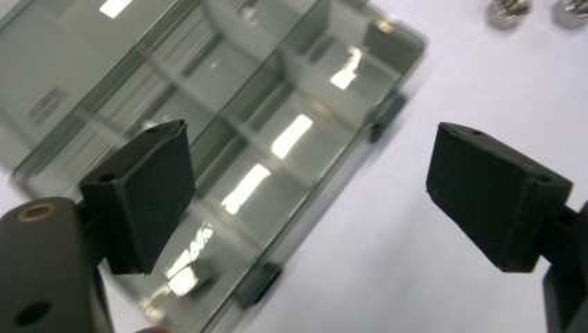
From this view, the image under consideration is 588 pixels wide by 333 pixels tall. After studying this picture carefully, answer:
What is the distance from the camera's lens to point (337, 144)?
0.633ft

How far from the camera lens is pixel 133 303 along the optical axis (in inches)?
7.02

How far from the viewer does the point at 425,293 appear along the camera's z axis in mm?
173

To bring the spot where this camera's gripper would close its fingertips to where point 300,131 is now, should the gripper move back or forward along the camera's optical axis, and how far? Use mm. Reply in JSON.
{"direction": "forward", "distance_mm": 88}

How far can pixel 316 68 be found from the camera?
0.204 metres

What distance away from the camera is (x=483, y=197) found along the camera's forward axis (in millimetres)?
78

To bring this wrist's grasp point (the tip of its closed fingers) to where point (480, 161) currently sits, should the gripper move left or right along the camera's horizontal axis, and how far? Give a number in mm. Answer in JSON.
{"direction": "right", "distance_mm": 44}

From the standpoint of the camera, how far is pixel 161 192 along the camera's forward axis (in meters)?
0.080

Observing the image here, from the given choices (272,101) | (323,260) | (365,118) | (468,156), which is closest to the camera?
(468,156)

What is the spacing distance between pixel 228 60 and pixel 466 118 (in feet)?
0.537

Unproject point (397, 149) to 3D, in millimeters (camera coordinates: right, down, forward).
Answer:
(65, -11, 191)

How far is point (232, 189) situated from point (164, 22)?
0.346 feet

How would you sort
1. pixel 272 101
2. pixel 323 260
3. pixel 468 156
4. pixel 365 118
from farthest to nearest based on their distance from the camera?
1. pixel 272 101
2. pixel 323 260
3. pixel 365 118
4. pixel 468 156

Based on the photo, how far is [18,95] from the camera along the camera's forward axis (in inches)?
7.75

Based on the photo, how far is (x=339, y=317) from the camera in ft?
0.565

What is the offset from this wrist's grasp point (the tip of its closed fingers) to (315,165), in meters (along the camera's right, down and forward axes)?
(0.009, 0.004, 0.083)

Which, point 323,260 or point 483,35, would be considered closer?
point 323,260

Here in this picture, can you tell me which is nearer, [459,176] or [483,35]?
[459,176]

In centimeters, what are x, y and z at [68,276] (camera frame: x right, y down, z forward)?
(-3.7, 1.8, 4.9)

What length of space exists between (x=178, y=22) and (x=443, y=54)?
0.173m

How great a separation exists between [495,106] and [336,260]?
0.143m

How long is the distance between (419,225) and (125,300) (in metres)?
0.182

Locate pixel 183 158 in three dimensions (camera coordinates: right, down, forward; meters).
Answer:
(-0.034, -0.002, 0.092)

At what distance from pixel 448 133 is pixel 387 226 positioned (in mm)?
104

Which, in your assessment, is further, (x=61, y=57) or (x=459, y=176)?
(x=61, y=57)

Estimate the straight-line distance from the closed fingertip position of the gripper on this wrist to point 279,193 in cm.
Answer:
8.4

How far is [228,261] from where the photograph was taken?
181 millimetres
